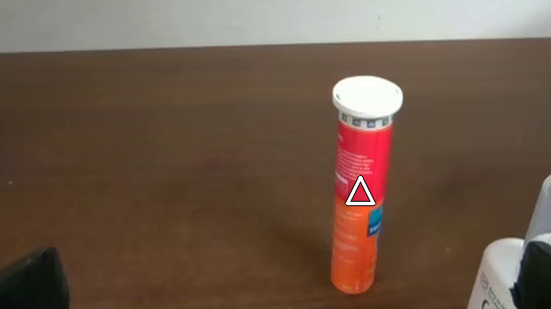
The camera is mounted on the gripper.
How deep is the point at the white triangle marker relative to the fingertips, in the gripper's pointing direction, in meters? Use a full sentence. For the fingertips to be even with the point at the white triangle marker, the arm must advance 0.135 meters.
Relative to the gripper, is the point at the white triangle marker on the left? no
